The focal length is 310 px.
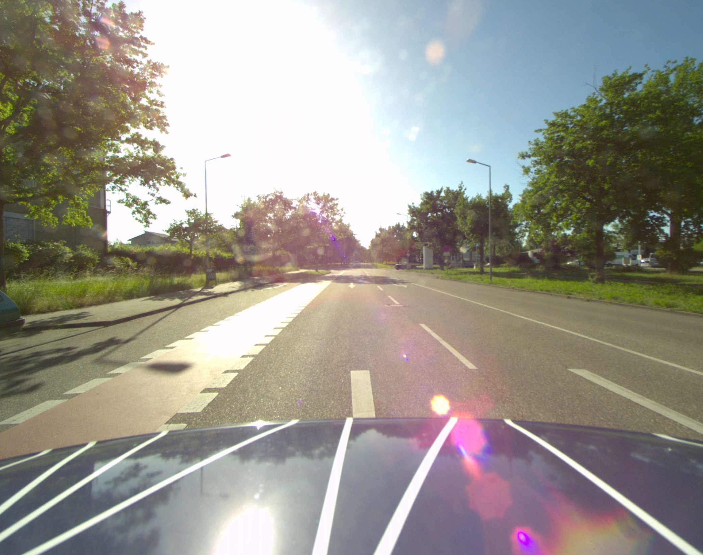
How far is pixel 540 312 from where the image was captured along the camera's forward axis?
10208mm

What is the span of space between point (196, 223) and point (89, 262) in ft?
23.6

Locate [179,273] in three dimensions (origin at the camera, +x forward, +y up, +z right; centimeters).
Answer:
(2508, 35, -1405)

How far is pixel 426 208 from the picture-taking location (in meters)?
35.5

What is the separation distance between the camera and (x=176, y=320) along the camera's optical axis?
31.7 ft

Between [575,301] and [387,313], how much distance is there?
8.99m

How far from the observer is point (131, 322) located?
9215 millimetres

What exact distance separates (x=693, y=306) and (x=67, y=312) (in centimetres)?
2066

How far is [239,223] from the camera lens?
41056mm

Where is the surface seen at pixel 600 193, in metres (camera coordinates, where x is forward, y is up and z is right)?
(15.11, 4.16, 12.33)

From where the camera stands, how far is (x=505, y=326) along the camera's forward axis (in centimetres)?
781

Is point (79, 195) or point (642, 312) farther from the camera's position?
point (79, 195)

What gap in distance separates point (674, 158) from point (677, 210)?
2496 millimetres

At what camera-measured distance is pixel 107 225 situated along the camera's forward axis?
2512 centimetres

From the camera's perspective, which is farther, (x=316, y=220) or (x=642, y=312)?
(x=316, y=220)

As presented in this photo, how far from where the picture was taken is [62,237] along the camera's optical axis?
21.3 m

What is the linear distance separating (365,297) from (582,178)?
10698 mm

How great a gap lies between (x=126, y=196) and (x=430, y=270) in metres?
32.9

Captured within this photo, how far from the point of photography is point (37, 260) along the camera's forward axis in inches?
674

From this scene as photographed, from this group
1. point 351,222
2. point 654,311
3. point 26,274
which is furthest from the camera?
point 351,222

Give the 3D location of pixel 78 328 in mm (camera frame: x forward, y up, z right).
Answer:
(8101, -1337, -7167)

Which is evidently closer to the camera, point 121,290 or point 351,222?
point 121,290

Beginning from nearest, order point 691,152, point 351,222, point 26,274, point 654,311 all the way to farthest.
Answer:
1. point 654,311
2. point 691,152
3. point 26,274
4. point 351,222
